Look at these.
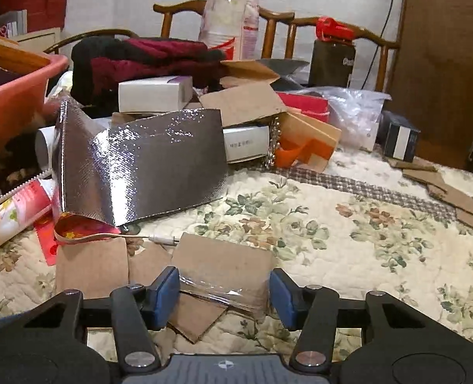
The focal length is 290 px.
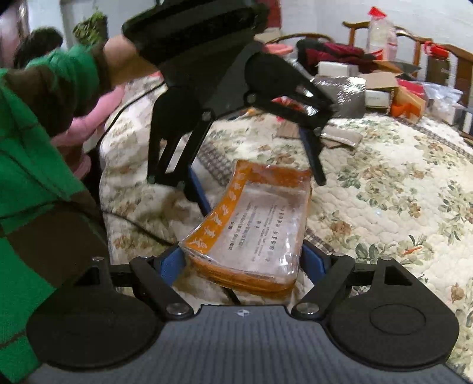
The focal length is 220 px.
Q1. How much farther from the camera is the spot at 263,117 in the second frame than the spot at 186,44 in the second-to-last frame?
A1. 63 mm

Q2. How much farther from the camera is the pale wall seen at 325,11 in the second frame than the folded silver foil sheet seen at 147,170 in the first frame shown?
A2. 903 mm

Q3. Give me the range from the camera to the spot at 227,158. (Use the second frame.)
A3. roughly 281 mm

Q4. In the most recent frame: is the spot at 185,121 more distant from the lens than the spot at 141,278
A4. yep

